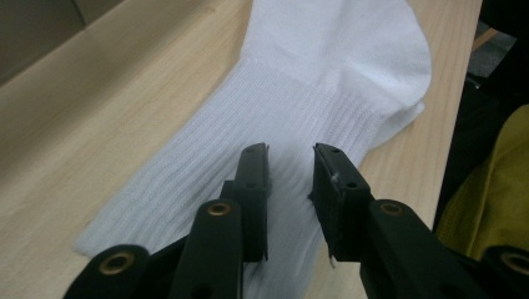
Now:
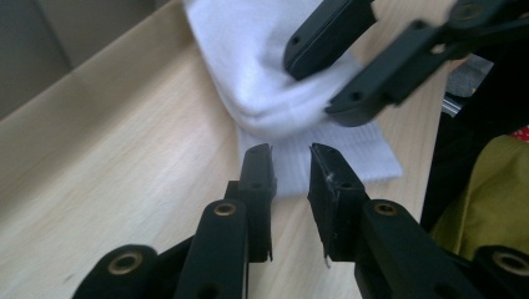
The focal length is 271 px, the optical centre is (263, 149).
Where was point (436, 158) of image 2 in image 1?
[457, 126]
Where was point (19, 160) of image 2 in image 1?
[38, 111]
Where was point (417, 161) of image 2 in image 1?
[439, 121]
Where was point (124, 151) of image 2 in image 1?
[139, 105]
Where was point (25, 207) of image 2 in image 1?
[46, 156]
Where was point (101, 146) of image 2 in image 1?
[116, 100]
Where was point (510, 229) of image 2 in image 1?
out of view
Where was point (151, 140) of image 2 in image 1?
[165, 95]
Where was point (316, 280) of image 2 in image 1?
hidden
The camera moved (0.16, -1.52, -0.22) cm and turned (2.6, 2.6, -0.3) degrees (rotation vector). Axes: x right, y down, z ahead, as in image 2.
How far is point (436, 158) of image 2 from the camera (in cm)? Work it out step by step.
Match in image 1: (457, 126)
Lens distortion: small
With the camera's turn undone = (457, 126) rotated by (-2.6, -2.6, 0.3) degrees = (439, 140)
Parallax in y = 140 - 158 = -18 px
Pixels from centre = 140 - 149 = -9 px
Depth = (focal length * move down - pixels from centre * move ahead) / parallax = (271 * (-1.52) - (-9) * (-0.22)) / (-18) = (-411.92 - 1.98) / (-18) = -413.9 / (-18) = 23.0 cm
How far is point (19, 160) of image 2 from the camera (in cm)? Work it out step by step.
Match in image 1: (38, 111)
Lens distortion: small
With the camera's turn undone = (38, 111) rotated by (-2.6, -2.6, 0.3) degrees = (18, 121)
Parallax in y = 121 - 160 = -39 px
Pixels from centre = 121 - 149 = -28 px
Depth = (focal length * move down - pixels from centre * move ahead) / parallax = (271 * (-1.52) - (-28) * (-0.22)) / (-39) = (-411.92 - 6.16) / (-39) = -418.08 / (-39) = 10.7 cm
